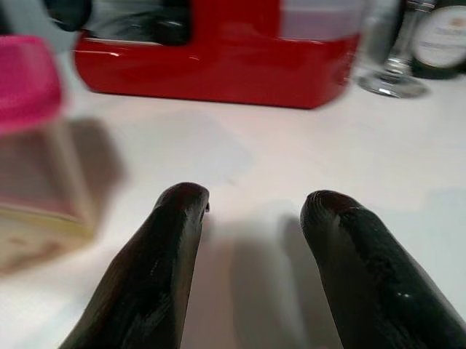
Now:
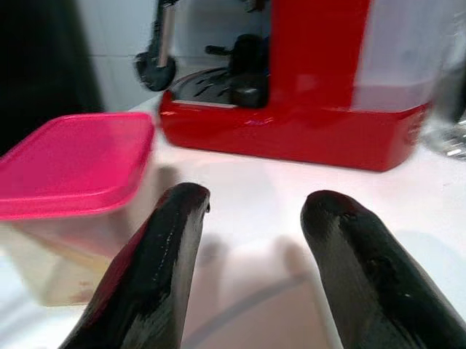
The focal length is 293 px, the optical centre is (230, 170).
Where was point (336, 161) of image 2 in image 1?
[268, 98]
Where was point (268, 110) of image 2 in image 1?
[192, 46]
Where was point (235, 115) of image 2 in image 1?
[159, 53]
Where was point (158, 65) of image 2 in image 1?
out of view
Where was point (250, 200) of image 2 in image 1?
[174, 140]
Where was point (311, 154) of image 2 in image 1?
[242, 93]
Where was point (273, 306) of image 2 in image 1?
hidden
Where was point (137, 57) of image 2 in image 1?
out of view
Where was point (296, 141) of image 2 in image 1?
[225, 79]
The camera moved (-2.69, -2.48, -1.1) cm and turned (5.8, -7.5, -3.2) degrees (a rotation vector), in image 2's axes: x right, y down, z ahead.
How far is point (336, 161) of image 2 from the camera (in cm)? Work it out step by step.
Same point in image 1: (268, 98)
Lens distortion: small
With the camera's turn undone = (268, 98) rotated by (-5.8, 7.5, 3.2) degrees = (310, 131)
Parallax in y = 131 - 161 = -30 px
Pixels from centre = 131 - 170 = -39 px
Depth = (focal length · move down - pixels from centre · move ahead) / parallax = (293 · (-2.48) - (-39) · (-1.1)) / (-30) = (-726.64 - 42.9) / (-30) = -769.54 / (-30) = 25.7 cm
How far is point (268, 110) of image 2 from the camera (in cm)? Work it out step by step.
Same point in image 1: (192, 46)
Lens distortion: small
With the camera's turn undone = (192, 46) rotated by (-5.8, 7.5, 3.2) degrees = (237, 80)
Parallax in x = 237 - 268 = -31 px
Pixels from centre = 237 - 230 = 7 px
Depth = (focal length · move right - pixels from centre · move ahead) / parallax = (293 · (-2.69) - 7 · (-1.1)) / (-31) = (-788.17 - (-7.7)) / (-31) = -780.47 / (-31) = 25.2 cm
